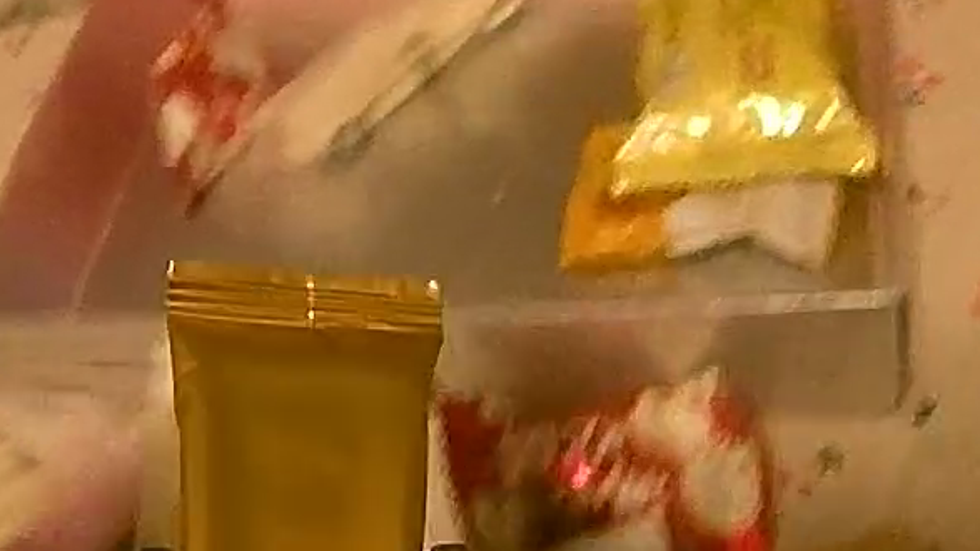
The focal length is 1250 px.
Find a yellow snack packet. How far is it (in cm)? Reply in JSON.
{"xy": [743, 85], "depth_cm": 29.7}
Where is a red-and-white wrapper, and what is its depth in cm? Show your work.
Position in the image: (206, 85)
Endpoints: (154, 64), (249, 131)
Apparent span = √((249 − 154)² + (131 − 64)²) = 116 px
True span ≈ 3.7 cm
Distance from the camera = focal length × true span ÷ apparent span = 1250 × 3.7 ÷ 116 = 39.9 cm
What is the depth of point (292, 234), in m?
0.376
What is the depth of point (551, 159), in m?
0.355
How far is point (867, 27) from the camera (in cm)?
30.8
